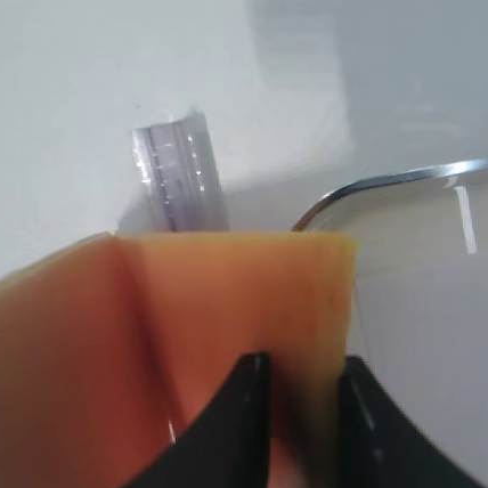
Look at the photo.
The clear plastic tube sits 6.5 inches from the camera.
